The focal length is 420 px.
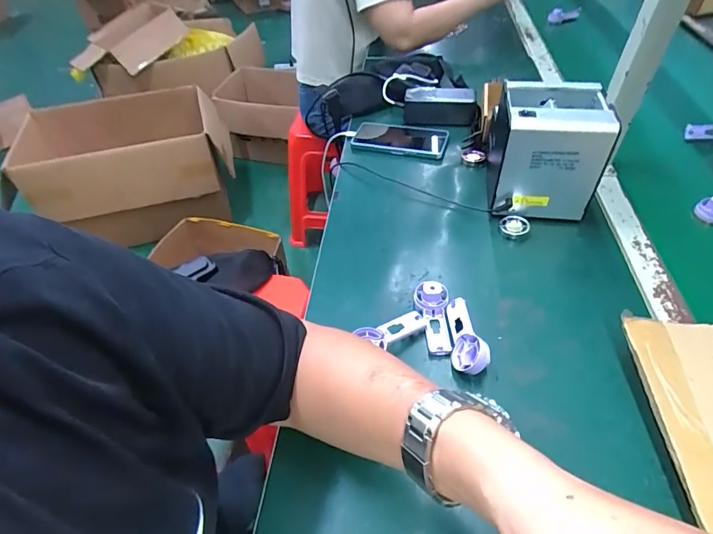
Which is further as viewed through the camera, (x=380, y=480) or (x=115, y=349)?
(x=380, y=480)

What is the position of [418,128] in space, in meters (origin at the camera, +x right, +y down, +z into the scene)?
(0.122, -0.273, 0.820)

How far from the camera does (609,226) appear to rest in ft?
1.95

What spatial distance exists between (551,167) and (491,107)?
0.743 ft

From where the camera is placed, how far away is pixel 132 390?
0.22 metres

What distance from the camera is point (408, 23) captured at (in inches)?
42.41

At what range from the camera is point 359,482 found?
36.8cm

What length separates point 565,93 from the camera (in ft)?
1.93

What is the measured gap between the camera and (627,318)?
433 millimetres

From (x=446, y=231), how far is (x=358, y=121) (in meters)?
0.36

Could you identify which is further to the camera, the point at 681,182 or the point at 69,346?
the point at 681,182

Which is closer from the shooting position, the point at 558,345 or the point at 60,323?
the point at 60,323

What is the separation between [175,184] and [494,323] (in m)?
1.29

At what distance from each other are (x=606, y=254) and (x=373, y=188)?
343 millimetres

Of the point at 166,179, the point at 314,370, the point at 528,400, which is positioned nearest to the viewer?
the point at 314,370

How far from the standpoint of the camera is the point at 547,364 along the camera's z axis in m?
0.45

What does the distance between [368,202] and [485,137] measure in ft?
0.83

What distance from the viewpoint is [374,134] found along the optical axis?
0.83m

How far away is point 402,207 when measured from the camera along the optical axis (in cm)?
65.2

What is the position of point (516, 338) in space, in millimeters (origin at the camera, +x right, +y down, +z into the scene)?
(184, 82, 479)

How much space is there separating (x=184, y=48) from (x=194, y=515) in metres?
2.00

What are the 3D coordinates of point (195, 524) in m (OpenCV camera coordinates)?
(-0.098, 0.157, 0.254)

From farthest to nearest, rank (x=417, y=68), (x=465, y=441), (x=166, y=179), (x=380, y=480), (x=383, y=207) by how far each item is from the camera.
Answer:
(x=166, y=179) > (x=417, y=68) > (x=383, y=207) > (x=380, y=480) > (x=465, y=441)
